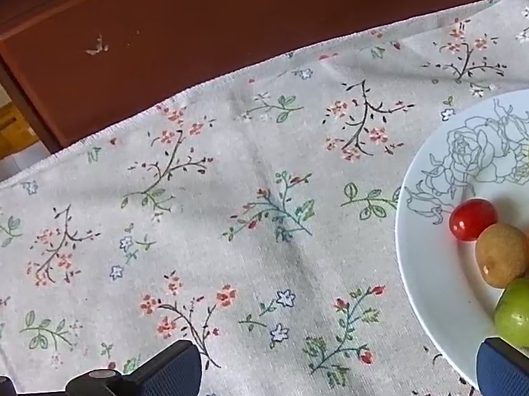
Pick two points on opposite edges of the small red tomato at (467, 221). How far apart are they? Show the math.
True span ≈ 2.4 cm
Endpoints: (452, 235), (490, 202)
Span in pixels = √((490 − 452)² + (235 − 202)²) = 50 px
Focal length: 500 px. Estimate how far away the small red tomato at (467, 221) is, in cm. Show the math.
Depth = focal length × true span / span in pixels = 500 × 2.4 / 50 = 24.0 cm
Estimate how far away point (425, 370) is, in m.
0.215
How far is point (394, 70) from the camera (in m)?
0.311
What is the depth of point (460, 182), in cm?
25.6
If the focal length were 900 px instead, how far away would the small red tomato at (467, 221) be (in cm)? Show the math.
Depth = focal length × true span / span in pixels = 900 × 2.4 / 50 = 43.2 cm
